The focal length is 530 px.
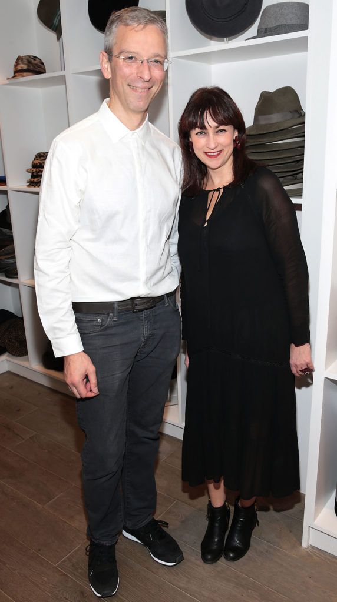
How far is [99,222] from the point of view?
5.01 ft

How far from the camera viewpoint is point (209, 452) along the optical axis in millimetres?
1874

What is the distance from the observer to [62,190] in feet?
4.82

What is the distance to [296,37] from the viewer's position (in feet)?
5.88

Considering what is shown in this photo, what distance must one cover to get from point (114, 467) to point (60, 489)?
0.77m

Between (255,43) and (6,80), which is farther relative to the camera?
(6,80)

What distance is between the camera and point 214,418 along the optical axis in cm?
183

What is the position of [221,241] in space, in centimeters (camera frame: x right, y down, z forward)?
(16, -18, 162)

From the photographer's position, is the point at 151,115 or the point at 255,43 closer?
the point at 255,43

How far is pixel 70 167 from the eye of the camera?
1467 mm

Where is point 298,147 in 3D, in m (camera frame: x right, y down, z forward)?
(0.48, -0.57, 1.93)

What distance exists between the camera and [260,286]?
1633mm

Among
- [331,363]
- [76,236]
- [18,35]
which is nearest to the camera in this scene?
[76,236]

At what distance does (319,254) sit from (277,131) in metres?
0.49

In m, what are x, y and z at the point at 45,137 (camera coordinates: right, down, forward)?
(-0.76, -1.02, 3.27)

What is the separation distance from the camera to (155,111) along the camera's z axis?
2.51 metres

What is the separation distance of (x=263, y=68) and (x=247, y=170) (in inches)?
32.2

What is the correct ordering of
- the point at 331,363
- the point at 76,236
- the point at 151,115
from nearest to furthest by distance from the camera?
the point at 76,236, the point at 331,363, the point at 151,115

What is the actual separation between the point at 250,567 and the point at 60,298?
1.21 meters

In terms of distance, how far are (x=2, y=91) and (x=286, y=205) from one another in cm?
210

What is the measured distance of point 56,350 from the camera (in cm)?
156

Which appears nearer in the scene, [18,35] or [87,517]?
[87,517]

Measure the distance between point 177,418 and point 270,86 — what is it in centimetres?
164
